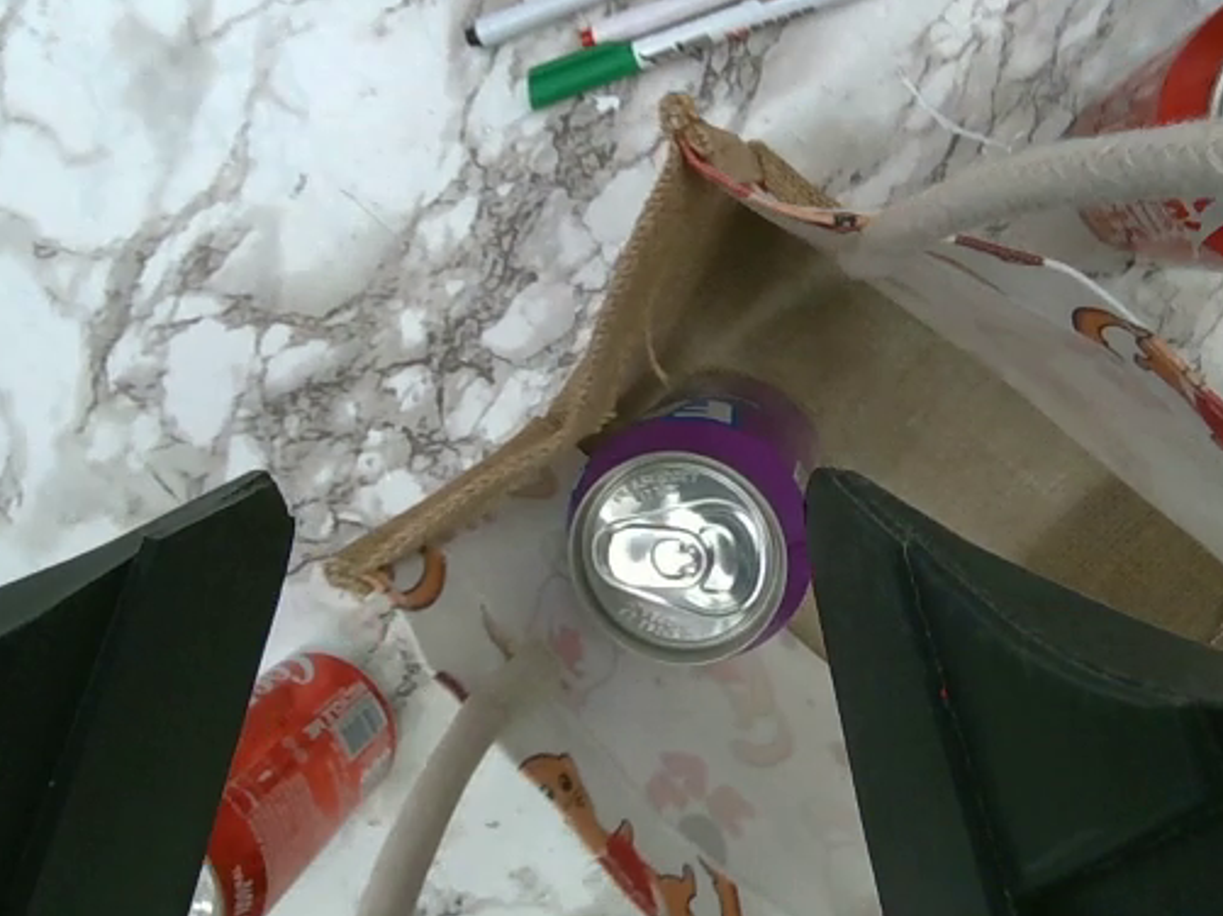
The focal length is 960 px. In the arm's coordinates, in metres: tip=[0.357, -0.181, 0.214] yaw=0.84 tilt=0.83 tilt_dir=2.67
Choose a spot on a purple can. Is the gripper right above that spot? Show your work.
Purple can: at (688, 554)
Spot straight below the gripper: (661, 413)
Gap right in the image ≈ 0.008 m
Gap up in the image ≈ -0.033 m
Image right, in the arm's axes = (cos(yaw), sin(yaw)) = (cos(0.84), sin(0.84)) = (0.667, 0.745)
Image up, in the arm's axes = (-sin(yaw), cos(yaw)) = (-0.745, 0.667)
Move = gap right · image right + gap up · image up = 0.008 · (0.667, 0.745) + (-0.033) · (-0.745, 0.667) = (0.030, -0.016) m
New position = tip + move = (0.357, -0.181) + (0.030, -0.016) = (0.387, -0.197) m
Distance to move = √(0.030² + (-0.016)²) = 0.034 m
Lined up (within 0.02 m)? 0.034 ≥ 0.02, so no
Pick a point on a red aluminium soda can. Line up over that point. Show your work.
Red aluminium soda can: at (320, 734)
Spot straight below the gripper: (661, 413)
Gap right in the image ≈ -0.138 m
Gap up in the image ≈ -0.129 m
Image right, in the arm's axes = (cos(yaw), sin(yaw)) = (cos(0.84), sin(0.84)) = (0.667, 0.745)
Image up, in the arm's axes = (-sin(yaw), cos(yaw)) = (-0.745, 0.667)
Move = gap right · image right + gap up · image up = -0.138 · (0.667, 0.745) + (-0.129) · (-0.745, 0.667) = (0.004, -0.189) m
New position = tip + move = (0.357, -0.181) + (0.004, -0.189) = (0.361, -0.370) m
Distance to move = √(0.004² + (-0.189)²) = 0.189 m
Lined up before the move (within 0.02 m)? 0.189 ≥ 0.02, so no
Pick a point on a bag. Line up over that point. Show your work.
Bag: at (697, 778)
Spot straight below the gripper: (661, 413)
Gap right in the image ≈ 0.007 m
Gap up in the image ≈ -0.104 m
Image right, in the arm's axes = (cos(yaw), sin(yaw)) = (cos(0.84), sin(0.84)) = (0.667, 0.745)
Image up, in the arm's axes = (-sin(yaw), cos(yaw)) = (-0.745, 0.667)
Move = gap right · image right + gap up · image up = 0.007 · (0.667, 0.745) + (-0.104) · (-0.745, 0.667) = (0.082, -0.064) m
New position = tip + move = (0.357, -0.181) + (0.082, -0.064) = (0.439, -0.245) m
Distance to move = √(0.082² + (-0.064)²) = 0.104 m
Lined up before the move (within 0.02 m)? 0.104 ≥ 0.02, so no
